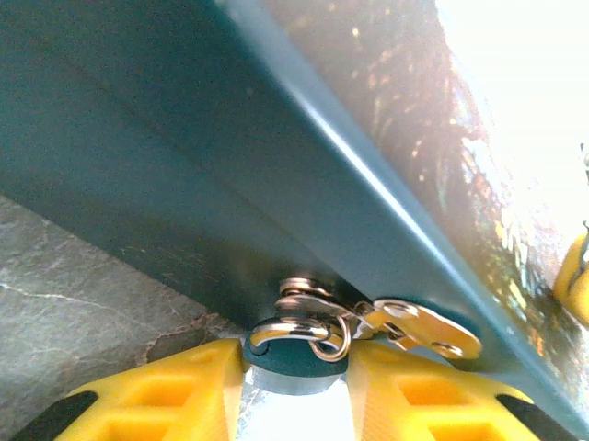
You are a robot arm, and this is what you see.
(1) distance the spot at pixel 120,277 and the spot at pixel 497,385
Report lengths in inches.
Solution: 3.2 in.
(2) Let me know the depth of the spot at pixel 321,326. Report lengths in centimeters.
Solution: 7.3 cm.
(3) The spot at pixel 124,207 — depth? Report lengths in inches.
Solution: 2.5 in.
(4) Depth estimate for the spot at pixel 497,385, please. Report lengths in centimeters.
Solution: 6.6 cm.
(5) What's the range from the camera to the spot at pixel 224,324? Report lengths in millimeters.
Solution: 103 mm.
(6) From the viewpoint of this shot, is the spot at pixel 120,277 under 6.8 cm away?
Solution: No.
